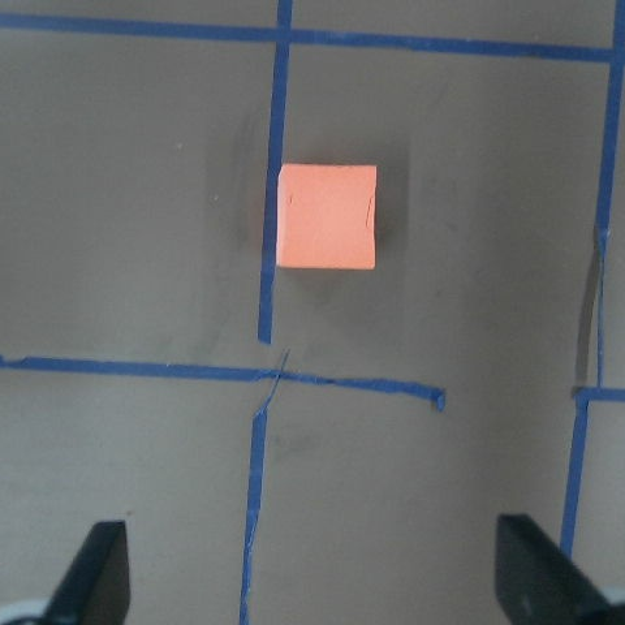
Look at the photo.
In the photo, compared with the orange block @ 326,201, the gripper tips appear lower.
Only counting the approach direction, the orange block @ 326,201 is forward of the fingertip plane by 22.5 cm.
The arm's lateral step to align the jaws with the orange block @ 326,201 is 2.5 cm to the right.
